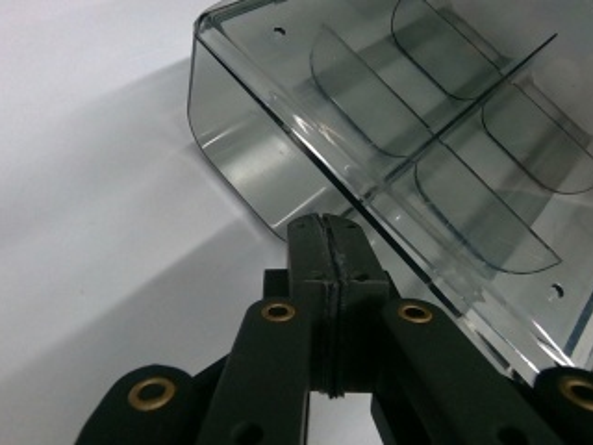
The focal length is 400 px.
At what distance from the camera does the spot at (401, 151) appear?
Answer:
About 170 mm.
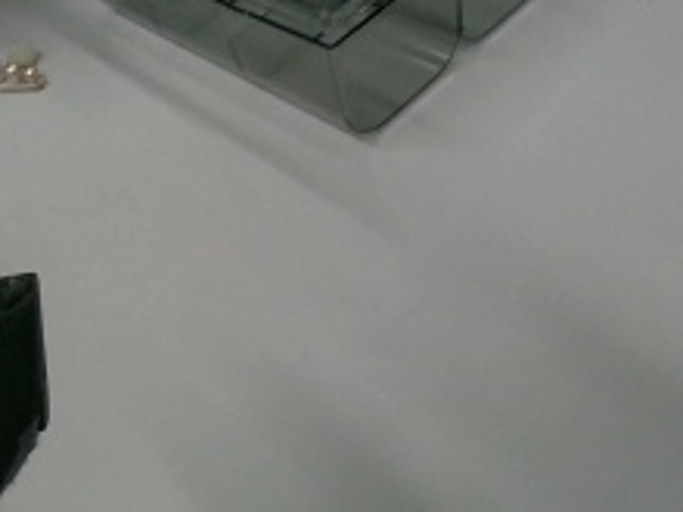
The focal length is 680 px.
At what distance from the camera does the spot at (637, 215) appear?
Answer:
About 205 mm.
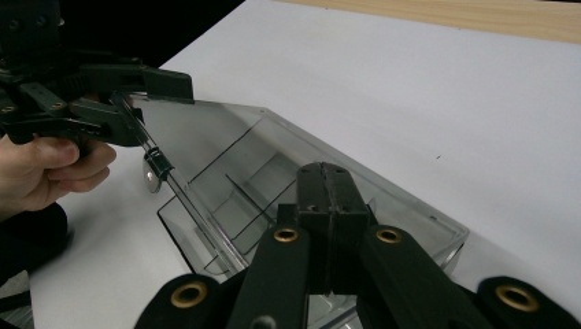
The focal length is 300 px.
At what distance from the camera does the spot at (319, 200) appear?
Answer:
About 82 mm.
